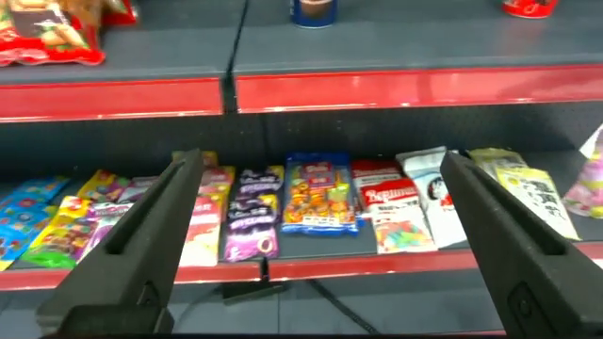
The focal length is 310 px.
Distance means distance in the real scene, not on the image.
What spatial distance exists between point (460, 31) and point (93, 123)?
759 mm

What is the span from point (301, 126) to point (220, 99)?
411 mm

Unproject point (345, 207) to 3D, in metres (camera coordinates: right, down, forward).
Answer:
(0.096, 0.068, 0.673)

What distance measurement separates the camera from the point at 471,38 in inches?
15.14

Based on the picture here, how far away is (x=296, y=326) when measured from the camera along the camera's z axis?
35.73 inches

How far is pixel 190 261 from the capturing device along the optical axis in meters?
0.616

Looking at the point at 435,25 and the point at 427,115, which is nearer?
the point at 435,25

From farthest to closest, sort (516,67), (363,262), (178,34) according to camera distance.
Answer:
(363,262)
(178,34)
(516,67)

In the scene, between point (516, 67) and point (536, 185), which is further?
point (536, 185)

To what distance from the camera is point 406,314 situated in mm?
930

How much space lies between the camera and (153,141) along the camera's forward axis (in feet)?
2.455

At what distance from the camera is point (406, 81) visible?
0.334 metres

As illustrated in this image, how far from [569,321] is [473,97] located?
0.332 m

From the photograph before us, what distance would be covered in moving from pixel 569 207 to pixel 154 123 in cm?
97.4

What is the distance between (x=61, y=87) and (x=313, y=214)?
0.469m

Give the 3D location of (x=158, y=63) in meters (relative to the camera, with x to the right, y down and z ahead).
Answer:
(-0.162, -0.129, 0.352)

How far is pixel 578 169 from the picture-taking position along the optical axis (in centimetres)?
79.8

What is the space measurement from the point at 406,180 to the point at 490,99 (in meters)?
0.377

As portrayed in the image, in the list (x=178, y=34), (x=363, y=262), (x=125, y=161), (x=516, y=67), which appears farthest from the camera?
(x=125, y=161)

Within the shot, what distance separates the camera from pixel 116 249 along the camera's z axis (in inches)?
3.13

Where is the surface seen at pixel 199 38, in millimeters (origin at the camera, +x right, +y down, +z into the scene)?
(-134, -182, 404)

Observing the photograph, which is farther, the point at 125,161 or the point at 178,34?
the point at 125,161

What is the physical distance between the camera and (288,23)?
436 mm
